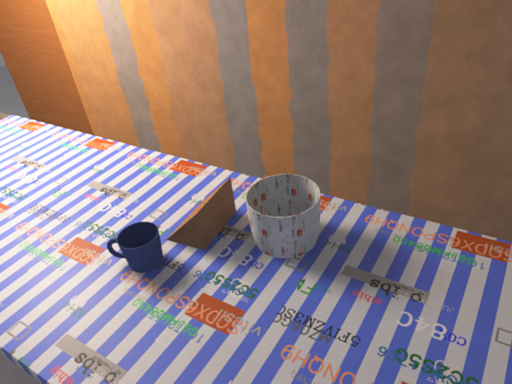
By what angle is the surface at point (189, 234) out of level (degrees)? about 90°
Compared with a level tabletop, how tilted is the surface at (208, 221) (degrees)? about 90°
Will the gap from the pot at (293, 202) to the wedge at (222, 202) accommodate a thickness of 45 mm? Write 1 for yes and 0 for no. 1
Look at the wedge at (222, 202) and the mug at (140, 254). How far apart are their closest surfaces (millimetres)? about 32 mm
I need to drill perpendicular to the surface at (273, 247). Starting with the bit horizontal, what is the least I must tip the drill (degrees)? about 6°
